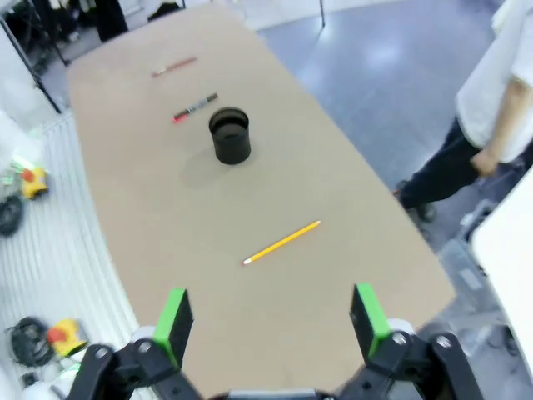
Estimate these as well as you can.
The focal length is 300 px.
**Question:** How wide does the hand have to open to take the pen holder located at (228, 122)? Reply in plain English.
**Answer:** Looks like 73 millimeters.

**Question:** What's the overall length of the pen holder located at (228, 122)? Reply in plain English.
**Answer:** It's about 122 millimeters long.

